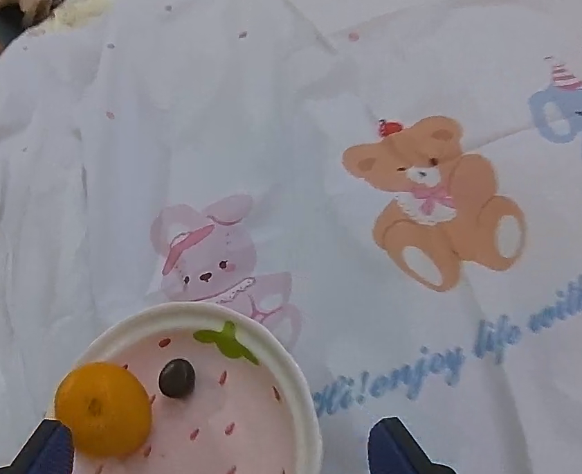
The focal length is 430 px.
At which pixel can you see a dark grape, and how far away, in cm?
[177,378], 24.9 cm

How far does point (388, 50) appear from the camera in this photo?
1.172 ft

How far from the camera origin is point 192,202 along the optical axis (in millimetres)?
336

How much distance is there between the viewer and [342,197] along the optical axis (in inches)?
11.36

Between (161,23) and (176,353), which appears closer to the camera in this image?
(176,353)

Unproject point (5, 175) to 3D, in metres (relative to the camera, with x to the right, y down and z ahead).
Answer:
(-0.341, -0.089, 0.434)

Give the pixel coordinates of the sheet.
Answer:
[307, 141]

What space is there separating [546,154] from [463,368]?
0.162m

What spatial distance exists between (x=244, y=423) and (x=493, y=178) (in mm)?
223

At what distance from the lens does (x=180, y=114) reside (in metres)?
0.401

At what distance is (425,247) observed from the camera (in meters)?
0.251

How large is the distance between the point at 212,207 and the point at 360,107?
14.2 centimetres

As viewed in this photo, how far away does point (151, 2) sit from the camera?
0.551m

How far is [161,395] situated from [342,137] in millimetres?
227

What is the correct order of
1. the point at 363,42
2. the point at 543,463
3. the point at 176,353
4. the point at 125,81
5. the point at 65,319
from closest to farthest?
the point at 543,463 < the point at 176,353 < the point at 65,319 < the point at 363,42 < the point at 125,81

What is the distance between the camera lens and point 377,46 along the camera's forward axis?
364 millimetres

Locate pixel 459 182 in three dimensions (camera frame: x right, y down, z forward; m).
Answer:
(0.113, -0.039, 0.268)

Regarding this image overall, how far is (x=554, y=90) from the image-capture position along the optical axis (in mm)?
282

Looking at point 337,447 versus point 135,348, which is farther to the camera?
point 135,348
